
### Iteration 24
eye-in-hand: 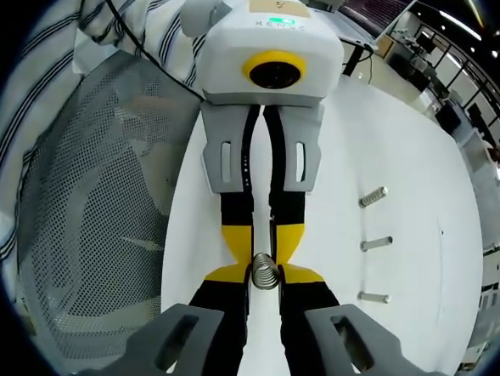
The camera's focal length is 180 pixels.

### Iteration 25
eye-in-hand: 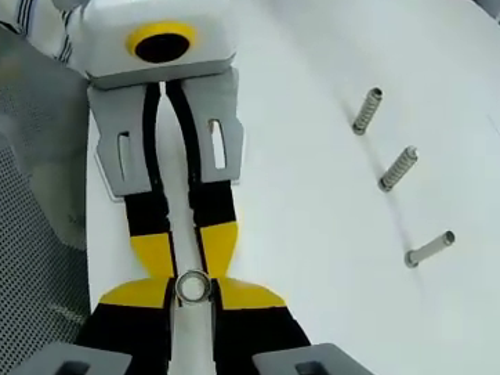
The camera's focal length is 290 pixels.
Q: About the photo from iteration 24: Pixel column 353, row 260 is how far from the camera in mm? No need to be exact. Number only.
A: 214
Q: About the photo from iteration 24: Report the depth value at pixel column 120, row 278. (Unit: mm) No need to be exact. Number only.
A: 158
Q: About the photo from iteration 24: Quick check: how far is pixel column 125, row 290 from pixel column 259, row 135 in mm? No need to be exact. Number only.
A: 303
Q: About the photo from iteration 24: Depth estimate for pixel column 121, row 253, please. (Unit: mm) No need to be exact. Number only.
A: 169
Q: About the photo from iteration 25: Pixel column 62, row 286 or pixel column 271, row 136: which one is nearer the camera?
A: pixel column 62, row 286
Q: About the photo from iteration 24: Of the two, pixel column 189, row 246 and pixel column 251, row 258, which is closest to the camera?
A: pixel column 251, row 258
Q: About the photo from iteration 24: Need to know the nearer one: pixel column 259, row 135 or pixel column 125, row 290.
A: pixel column 125, row 290
